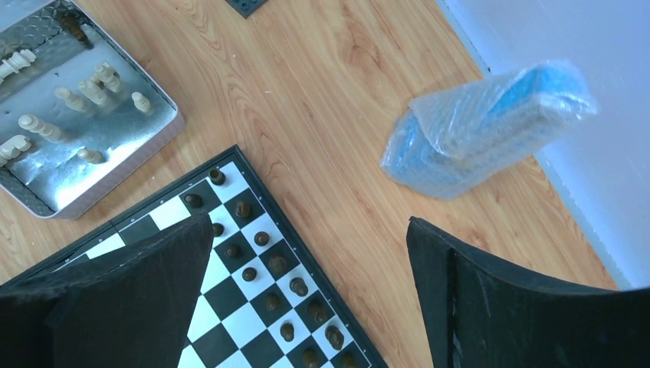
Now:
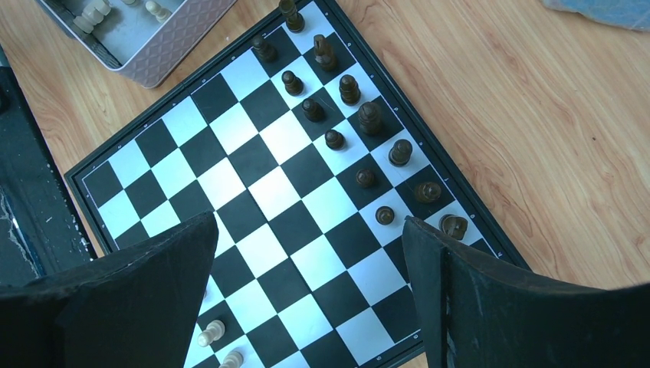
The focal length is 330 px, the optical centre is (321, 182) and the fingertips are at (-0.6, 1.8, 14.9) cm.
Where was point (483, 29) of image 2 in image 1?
[351, 188]
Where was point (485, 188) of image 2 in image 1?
[354, 300]
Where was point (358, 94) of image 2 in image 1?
[267, 238]
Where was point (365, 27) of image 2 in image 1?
[271, 180]
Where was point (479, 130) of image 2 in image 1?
[350, 259]
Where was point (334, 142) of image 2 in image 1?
[248, 275]
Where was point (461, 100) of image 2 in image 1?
[338, 237]
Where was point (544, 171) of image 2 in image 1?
[390, 287]
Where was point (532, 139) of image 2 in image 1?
[382, 265]
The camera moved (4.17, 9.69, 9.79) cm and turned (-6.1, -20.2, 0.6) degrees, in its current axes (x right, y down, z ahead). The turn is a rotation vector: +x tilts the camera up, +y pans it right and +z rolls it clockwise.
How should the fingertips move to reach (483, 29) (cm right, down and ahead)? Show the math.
In image 1: (351, 188)
Lens distortion: small
With the camera's turn undone = (351, 188) rotated by (6.1, 20.2, -0.6) degrees = (478, 150)
Shift in y = 150 - 29 = 121 px
Pixels from centre = 150 - 182 = -32 px
Depth = (focal length × move down - pixels from centre × move ahead) / shift = (330 × 9.69 - (-32) × 9.79) / 121 = (3197.7 - (-313.28)) / 121 = 3510.98 / 121 = 29.0 cm
Right of the camera ≈ 14.4 cm
Down from the camera ≈ -13.6 cm
Offset = (right, down, depth) - fingertips = (14.4, -13.6, 29.0) - (-0.6, 1.8, 14.9) = (15.0, -15.4, 14.1) cm
Would closing now pinch that exact spot? no
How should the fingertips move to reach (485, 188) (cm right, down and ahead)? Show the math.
In image 1: (354, 300)
Lens distortion: small
With the camera's turn undone = (354, 300) rotated by (6.1, 20.2, -0.6) degrees = (479, 270)
Shift in y = 270 - 188 = 82 px
Pixels from centre = 270 - 182 = 88 px
Depth = (focal length × move down - pixels from centre × move ahead) / shift = (330 × 9.69 - 88 × 9.79) / 82 = (3197.7 - 861.52) / 82 = 2336.18 / 82 = 28.5 cm
Right of the camera = (x - centre x) × depth / focal length = (485 - 321) × 28.5 / 330 = 14.2 cm
Down from the camera = (y - centre y) × depth / focal length = (188 - 182) × 28.5 / 330 = 0.5 cm
Offset = (right, down, depth) - fingertips = (14.2, 0.5, 28.5) - (-0.6, 1.8, 14.9) = (14.8, -1.3, 13.6) cm
Would closing now pinch that exact spot? no
